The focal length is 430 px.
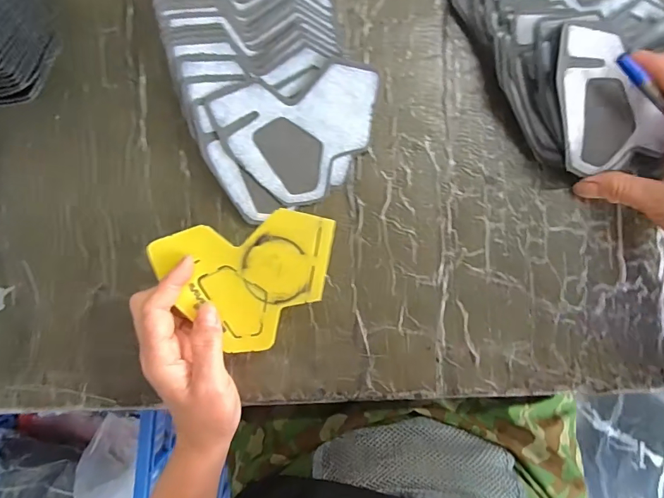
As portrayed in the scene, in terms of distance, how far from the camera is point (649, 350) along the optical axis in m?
0.33

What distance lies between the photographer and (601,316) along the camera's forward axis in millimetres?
330

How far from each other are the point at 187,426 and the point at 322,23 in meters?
0.30

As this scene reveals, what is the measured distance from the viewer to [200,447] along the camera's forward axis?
296 mm

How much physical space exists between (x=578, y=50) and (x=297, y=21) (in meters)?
0.19

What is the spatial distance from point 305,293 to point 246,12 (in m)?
0.21

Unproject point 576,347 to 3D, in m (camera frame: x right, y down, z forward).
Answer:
(0.191, 0.077, 0.331)

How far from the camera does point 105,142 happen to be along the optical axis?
1.174 feet

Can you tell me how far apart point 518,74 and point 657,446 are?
1.665ft

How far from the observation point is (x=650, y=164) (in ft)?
1.09

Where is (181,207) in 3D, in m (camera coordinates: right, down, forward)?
(-0.122, -0.033, 0.355)

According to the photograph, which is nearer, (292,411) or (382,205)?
(382,205)

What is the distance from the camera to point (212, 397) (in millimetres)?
284

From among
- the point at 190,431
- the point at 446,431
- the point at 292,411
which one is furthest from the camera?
the point at 292,411

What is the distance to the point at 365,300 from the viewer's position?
1.130 ft

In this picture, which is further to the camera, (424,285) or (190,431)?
(424,285)

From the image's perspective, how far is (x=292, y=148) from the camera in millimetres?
333

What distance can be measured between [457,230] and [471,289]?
48mm

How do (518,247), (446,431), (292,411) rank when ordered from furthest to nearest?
1. (292,411)
2. (446,431)
3. (518,247)

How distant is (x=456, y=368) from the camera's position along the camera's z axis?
0.34 meters

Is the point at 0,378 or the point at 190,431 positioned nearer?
the point at 190,431

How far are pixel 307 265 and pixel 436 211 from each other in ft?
0.37

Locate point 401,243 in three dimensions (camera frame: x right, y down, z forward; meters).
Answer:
(0.055, -0.004, 0.344)
